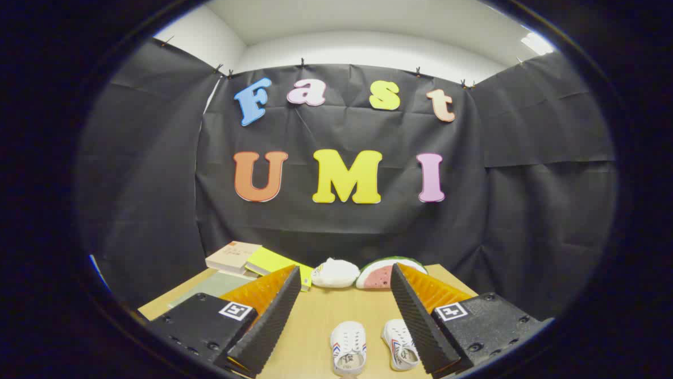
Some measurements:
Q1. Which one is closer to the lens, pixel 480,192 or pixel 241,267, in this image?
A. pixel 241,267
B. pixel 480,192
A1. A

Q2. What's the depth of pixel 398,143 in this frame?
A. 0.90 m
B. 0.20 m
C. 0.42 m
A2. A

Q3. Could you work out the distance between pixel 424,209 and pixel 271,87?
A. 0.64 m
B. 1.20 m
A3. B

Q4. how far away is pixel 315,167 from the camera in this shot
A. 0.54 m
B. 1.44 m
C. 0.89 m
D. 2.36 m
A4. C

